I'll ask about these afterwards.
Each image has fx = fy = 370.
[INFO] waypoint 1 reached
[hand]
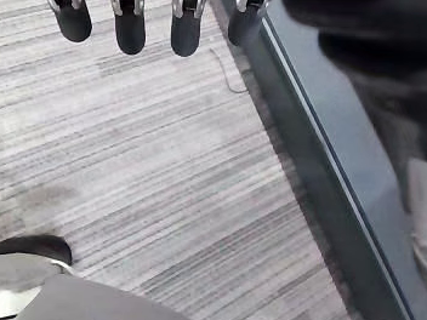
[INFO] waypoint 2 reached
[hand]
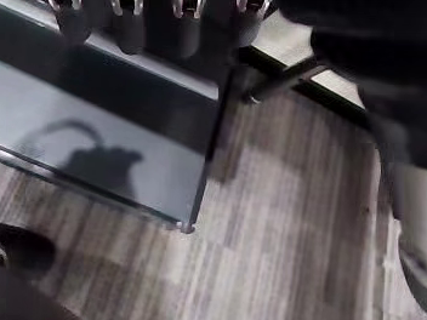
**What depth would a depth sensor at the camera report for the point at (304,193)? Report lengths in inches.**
The distance between the lens and the point at (304,193) is 29.5 inches.

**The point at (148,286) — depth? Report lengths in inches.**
From the lens, the point at (148,286) is about 22.8 inches away.

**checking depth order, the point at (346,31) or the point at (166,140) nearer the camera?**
In the depth comparison of the point at (346,31) and the point at (166,140), the closer one is the point at (346,31).

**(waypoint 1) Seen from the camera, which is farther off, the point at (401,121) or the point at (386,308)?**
From the camera's viewpoint, the farther of the point at (401,121) and the point at (386,308) is the point at (386,308).

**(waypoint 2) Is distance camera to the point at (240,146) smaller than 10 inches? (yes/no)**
No

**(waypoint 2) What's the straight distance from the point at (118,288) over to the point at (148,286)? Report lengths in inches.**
The segment joining the point at (118,288) and the point at (148,286) has a length of 1.9 inches.

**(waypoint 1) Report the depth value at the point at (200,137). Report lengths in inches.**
The range from the camera to the point at (200,137) is 25.2 inches.

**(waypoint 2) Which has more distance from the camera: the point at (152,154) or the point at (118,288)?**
In terms of distance to the camera, between the point at (118,288) and the point at (152,154) the larger belongs to the point at (118,288).

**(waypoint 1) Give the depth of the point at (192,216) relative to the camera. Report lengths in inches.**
From where the picture was taken, the point at (192,216) is about 24.1 inches away.

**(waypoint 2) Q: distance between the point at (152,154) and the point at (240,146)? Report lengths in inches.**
The vector from the point at (152,154) to the point at (240,146) has a length of 10.5 inches.

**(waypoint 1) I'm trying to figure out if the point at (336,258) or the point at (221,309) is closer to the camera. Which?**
Comparing the point at (336,258) and the point at (221,309), the smaller distance from the camera belongs to the point at (221,309).

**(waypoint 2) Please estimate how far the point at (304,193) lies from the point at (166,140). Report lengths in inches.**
A straight line from the point at (304,193) to the point at (166,140) would be 14.4 inches long.

